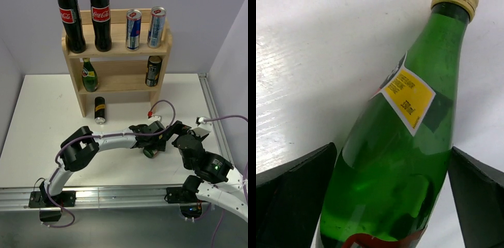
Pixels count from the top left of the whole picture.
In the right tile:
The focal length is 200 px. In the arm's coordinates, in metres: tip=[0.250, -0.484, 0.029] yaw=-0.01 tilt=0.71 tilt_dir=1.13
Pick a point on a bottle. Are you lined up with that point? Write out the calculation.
Bottle: pixel (398, 155)
Spot straight below the gripper: (389, 149)
Error right in the image ≈ -0.009 m (measured parallel to the ground, though from here the point appears right of the landing spot)
Error up in the image ≈ 0.013 m (measured parallel to the ground, though from here the point appears below the landing spot)
Image right, in the arm's axes = (cos(yaw), sin(yaw)) = (cos(-0.01), sin(-0.01)) = (1.000, -0.010)
Image up, in the arm's axes = (-sin(yaw), cos(yaw)) = (0.010, 1.000)
Move = error right × image right + error up × image up = -0.009 × (1.000, -0.010) + 0.013 × (0.010, 1.000) = (-0.009, 0.013) m
Target = tip + move = (0.250, -0.484) + (-0.009, 0.013) = (0.241, -0.471) m
Length of the move = √((-0.009)² + 0.013²) = 0.016 m
Lined up (within 0.02 m)? 0.016 < 0.02, so yes
